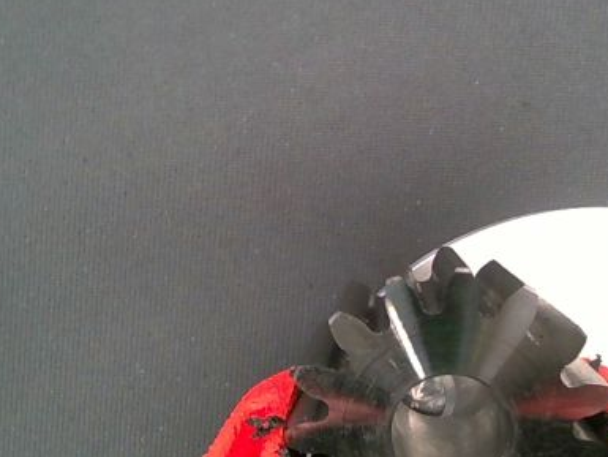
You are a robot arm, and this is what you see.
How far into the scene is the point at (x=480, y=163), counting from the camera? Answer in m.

0.132m

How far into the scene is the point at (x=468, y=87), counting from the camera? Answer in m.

0.131m

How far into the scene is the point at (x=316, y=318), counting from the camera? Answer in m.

0.141m

